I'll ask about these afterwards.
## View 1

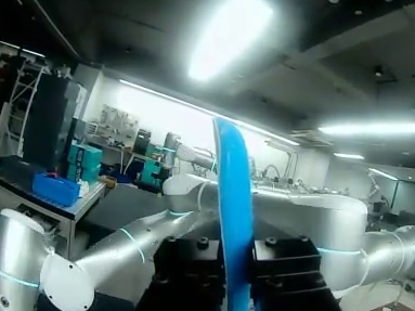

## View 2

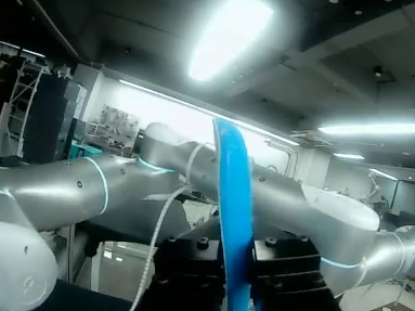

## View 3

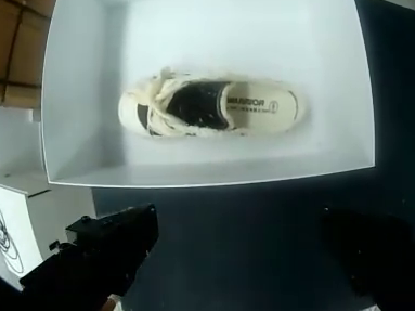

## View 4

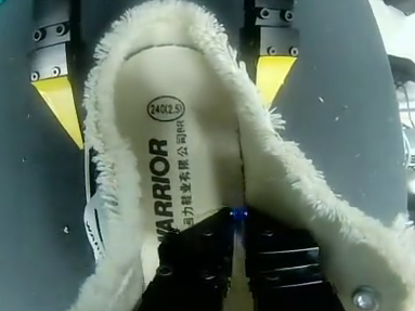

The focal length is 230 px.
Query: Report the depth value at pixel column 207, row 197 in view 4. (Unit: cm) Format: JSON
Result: {"answer_cm": 11}
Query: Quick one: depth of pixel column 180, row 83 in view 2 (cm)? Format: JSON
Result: {"answer_cm": 381}
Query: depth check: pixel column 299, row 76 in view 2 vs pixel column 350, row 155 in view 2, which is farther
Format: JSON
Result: {"answer": "pixel column 350, row 155 in view 2"}
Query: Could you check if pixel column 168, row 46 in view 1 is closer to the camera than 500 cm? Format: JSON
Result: {"answer": true}
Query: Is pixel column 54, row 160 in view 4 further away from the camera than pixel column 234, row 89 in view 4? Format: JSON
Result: {"answer": true}
